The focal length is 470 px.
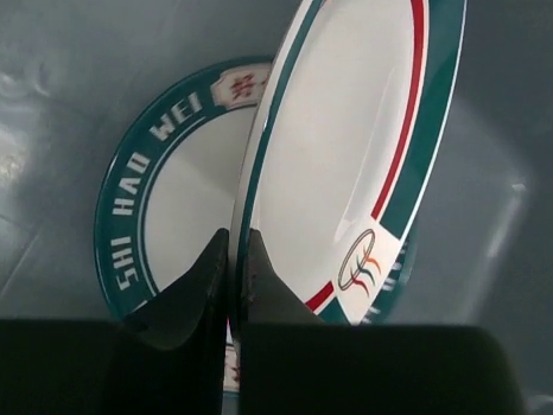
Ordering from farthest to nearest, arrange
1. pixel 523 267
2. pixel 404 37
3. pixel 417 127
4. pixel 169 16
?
pixel 523 267
pixel 169 16
pixel 417 127
pixel 404 37

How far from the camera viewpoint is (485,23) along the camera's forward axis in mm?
265

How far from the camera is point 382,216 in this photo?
0.24 m

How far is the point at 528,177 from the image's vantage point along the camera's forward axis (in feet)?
1.30

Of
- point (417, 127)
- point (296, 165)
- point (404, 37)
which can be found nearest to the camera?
point (296, 165)

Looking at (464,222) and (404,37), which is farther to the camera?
(464,222)

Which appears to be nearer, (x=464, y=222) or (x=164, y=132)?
(x=164, y=132)

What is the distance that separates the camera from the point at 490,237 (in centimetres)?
39.8

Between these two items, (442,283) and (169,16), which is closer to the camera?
(169,16)

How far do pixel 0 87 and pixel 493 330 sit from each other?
0.38 meters

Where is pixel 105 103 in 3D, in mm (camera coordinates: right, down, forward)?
(-97, -59, 257)

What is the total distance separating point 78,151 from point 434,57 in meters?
0.19

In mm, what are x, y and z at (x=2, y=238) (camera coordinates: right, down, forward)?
(-146, 17, 243)

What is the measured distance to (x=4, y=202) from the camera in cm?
24.1

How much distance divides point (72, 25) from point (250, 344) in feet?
0.86

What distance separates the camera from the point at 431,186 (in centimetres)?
36.5

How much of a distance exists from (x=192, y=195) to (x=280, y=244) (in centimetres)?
10.8

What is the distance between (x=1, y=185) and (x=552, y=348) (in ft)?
1.21

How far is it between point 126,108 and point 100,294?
0.11 meters

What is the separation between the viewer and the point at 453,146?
14.57 inches

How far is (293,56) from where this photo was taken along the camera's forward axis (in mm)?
108

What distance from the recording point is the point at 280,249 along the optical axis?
18.4 cm

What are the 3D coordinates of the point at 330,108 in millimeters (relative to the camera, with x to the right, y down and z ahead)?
(21, -40, 185)
